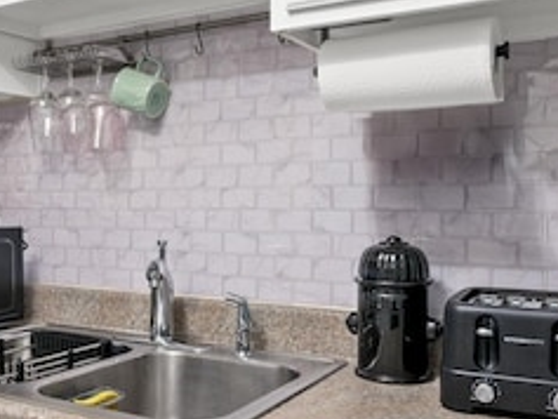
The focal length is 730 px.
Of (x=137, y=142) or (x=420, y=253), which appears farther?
(x=137, y=142)

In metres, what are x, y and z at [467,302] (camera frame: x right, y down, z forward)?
(0.29, 0.15, 1.22)

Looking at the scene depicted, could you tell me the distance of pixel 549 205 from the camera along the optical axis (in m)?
1.42

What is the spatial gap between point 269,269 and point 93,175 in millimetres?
571

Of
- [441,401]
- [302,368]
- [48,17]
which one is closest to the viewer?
[441,401]

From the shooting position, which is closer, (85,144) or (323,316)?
(323,316)

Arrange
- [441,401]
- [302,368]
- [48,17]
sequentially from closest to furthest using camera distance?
[441,401] < [302,368] < [48,17]

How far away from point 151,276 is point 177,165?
290mm

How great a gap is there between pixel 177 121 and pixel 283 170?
313 millimetres

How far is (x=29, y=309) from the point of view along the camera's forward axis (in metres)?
1.92

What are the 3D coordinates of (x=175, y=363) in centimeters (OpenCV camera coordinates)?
(-24, 34, 159)

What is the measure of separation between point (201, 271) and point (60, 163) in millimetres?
538

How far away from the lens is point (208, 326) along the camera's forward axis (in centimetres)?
168

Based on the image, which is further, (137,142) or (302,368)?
(137,142)

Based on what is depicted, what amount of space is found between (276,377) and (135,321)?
1.50 ft

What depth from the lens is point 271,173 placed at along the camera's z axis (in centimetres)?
165

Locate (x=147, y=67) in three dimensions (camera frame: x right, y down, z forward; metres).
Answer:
(-0.33, -0.35, 1.77)

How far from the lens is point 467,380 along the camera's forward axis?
3.86 ft

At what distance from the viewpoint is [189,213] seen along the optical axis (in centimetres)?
175

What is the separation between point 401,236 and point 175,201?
1.83 feet

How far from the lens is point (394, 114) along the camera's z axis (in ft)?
5.09

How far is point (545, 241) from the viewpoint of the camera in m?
1.42

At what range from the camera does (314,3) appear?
4.07 ft
